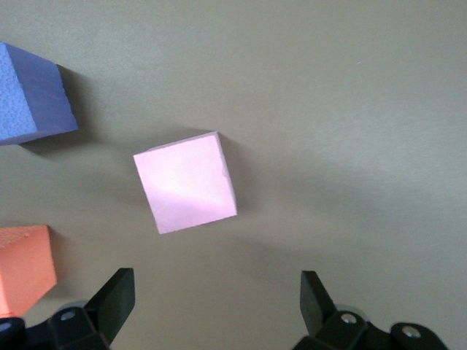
Q: To slide the pink block at (184,174) toward the orange block at (28,276), which way should I push it, left or right, from the camera's view?
A: left
Q: To close the gap between the pink block at (184,174) and the orange block at (28,276) by moving only the orange block at (28,276), which way should the arm slide it in the image, left or right?
A: right
